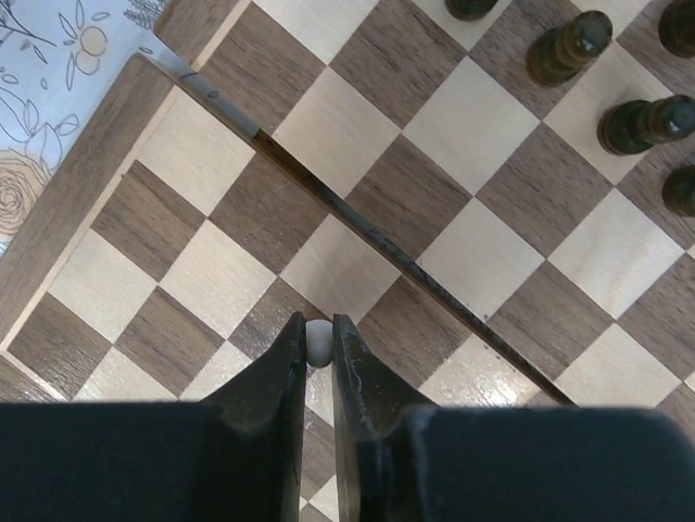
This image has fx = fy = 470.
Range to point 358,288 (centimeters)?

The depth is 15.7 centimeters.

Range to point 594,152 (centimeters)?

The depth is 14.8 centimeters.

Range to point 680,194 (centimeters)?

The depth is 14.2 centimeters.

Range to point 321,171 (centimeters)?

The depth is 15.1 centimeters.

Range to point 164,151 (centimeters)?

The depth is 15.2 centimeters.

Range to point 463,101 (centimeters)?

The depth is 14.7 centimeters.

